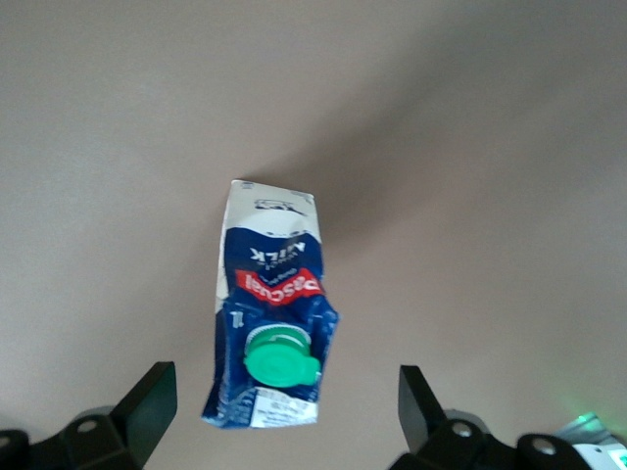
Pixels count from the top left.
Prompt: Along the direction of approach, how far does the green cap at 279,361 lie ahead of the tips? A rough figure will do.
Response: 15 mm

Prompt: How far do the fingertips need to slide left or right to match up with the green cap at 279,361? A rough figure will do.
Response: 6 mm to the left

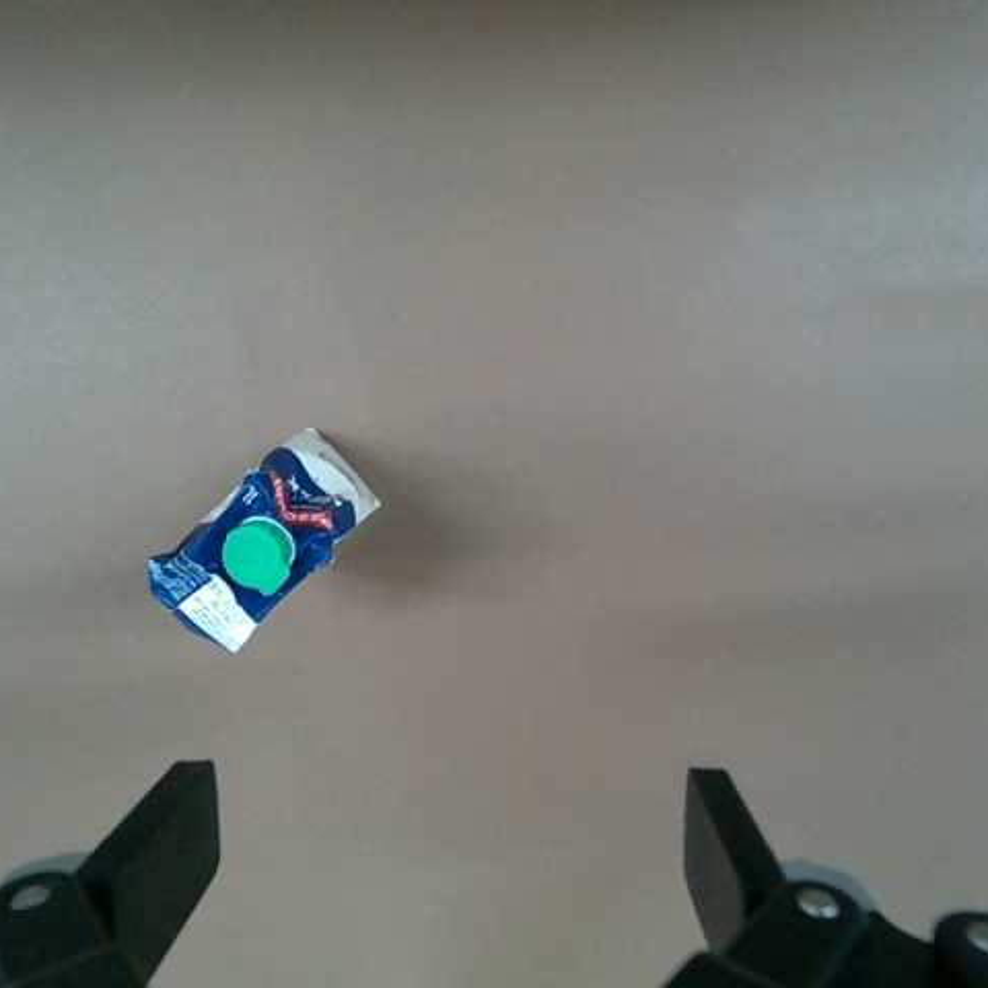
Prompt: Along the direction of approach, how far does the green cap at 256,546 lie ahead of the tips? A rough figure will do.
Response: 220 mm

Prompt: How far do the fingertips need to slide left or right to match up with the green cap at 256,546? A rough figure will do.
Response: 109 mm to the left

